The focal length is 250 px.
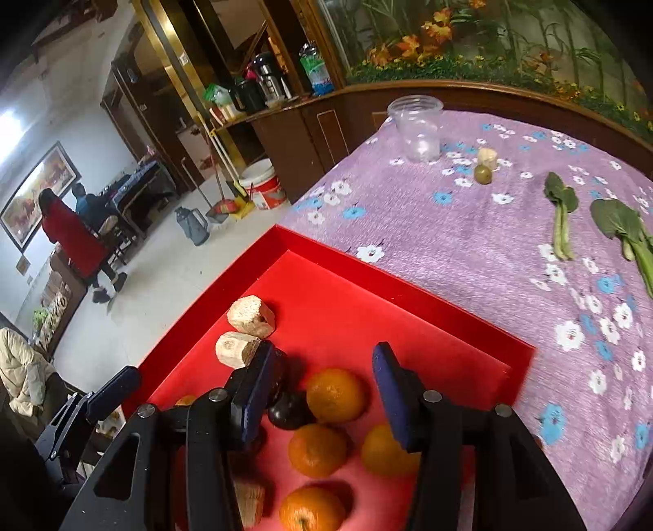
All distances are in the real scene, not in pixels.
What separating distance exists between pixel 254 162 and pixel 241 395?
2.151 m

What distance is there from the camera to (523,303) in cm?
14.8

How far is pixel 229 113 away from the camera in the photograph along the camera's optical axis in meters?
1.373

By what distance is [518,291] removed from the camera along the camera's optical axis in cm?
15.5

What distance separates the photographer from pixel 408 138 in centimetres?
28.9

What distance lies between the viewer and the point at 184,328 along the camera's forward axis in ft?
0.655

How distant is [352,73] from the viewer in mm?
965

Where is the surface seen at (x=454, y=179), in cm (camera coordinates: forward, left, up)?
(26.3, -16.4, 12.8)

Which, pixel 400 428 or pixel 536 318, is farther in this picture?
pixel 536 318

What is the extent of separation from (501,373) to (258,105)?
1.647 meters

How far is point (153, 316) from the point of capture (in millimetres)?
1585

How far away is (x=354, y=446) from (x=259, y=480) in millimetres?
72

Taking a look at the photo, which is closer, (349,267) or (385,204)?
(349,267)

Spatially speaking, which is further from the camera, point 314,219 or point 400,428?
point 314,219

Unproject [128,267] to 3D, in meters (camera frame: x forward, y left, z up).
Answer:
(2.388, 2.377, 0.180)

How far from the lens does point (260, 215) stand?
1874mm

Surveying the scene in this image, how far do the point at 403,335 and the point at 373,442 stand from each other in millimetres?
80
